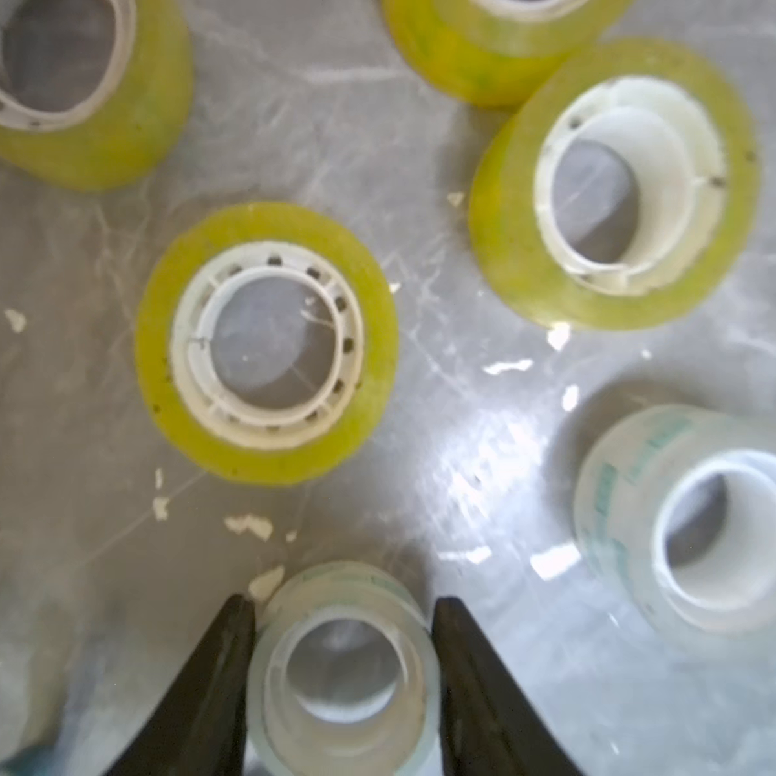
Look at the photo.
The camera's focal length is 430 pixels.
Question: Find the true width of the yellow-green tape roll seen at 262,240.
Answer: ~4.8 cm

